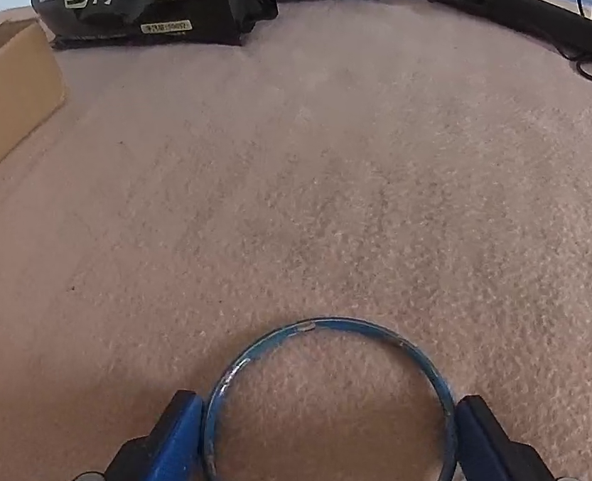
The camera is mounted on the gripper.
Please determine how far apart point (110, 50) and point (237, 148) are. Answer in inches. 8.3 inches
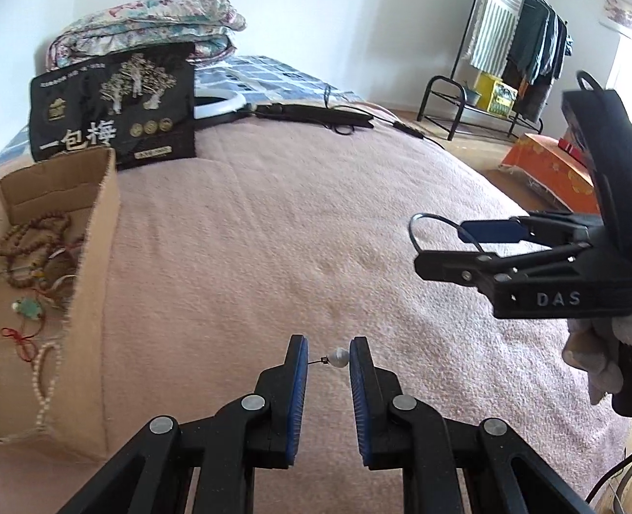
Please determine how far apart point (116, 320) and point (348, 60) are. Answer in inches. 76.9 inches
